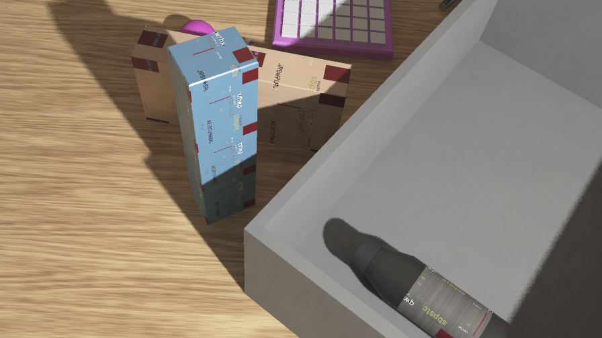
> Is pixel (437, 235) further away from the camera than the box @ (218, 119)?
Yes.
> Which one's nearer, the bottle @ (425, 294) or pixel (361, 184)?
bottle @ (425, 294)
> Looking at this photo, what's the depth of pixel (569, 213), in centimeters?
51.8
